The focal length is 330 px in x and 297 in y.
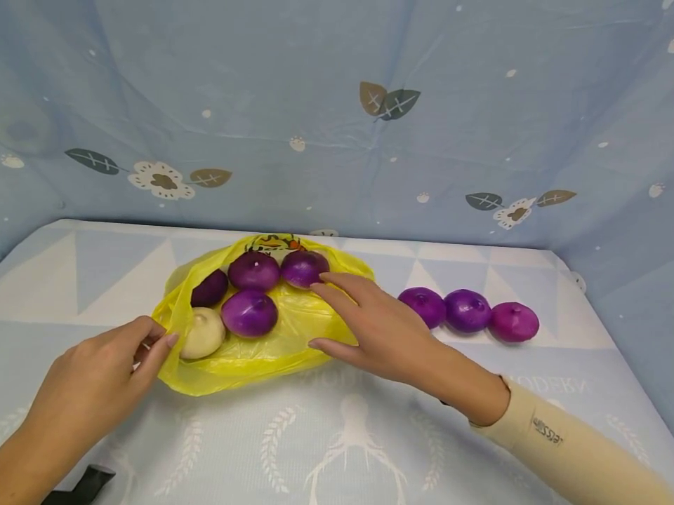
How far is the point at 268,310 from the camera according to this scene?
47.1cm

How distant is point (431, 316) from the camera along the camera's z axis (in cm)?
51.7

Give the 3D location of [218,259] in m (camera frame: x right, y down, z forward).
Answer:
(-0.146, 0.010, 0.409)

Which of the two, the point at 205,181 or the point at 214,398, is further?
the point at 205,181

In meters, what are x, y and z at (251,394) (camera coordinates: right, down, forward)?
(-0.114, 0.208, 0.438)

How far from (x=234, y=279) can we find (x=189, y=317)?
0.134 meters

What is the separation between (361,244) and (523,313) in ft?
0.999

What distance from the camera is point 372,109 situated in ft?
1.413

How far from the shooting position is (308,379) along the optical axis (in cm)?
46.5

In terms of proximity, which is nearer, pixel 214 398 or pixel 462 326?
pixel 214 398

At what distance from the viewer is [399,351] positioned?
1.098 ft

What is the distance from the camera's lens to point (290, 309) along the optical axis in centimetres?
52.7

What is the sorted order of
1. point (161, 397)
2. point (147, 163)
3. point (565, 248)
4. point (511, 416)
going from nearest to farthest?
point (511, 416) → point (161, 397) → point (147, 163) → point (565, 248)

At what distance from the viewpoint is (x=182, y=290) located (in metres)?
0.383

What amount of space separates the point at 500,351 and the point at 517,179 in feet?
1.038

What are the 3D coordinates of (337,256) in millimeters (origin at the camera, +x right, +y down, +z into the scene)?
(1, 6, 485)

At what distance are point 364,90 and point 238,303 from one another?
0.347 meters

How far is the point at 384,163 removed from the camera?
520mm

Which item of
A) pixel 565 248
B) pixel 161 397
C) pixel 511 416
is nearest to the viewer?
pixel 511 416

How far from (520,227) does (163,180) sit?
0.667 m

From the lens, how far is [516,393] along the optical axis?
0.322m

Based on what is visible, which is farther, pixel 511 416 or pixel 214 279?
pixel 214 279

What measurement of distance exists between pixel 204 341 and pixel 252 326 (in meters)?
0.062
